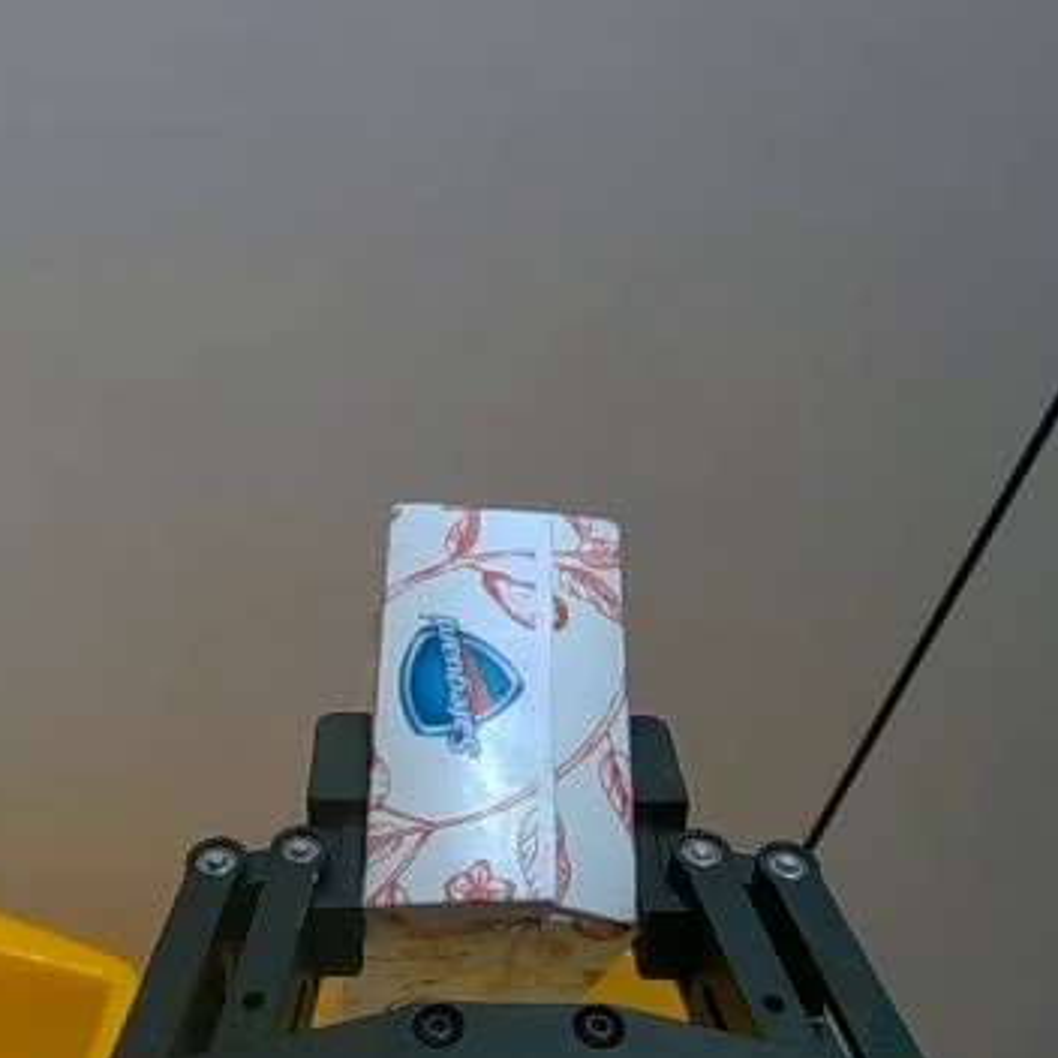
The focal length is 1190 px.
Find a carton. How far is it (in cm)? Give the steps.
Position in the image: (491, 644)
Edges: (377, 756), (629, 776)
Span in pixels = √((629 - 377)² + (776 - 756)²) = 253 px
Actual span ≈ 3.3 cm
Depth = focal length · actual span / span in pixels = 1190 · 3.3 / 253 = 15.5 cm
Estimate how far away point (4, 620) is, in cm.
37.3
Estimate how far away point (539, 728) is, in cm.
15.5
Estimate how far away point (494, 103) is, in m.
0.310
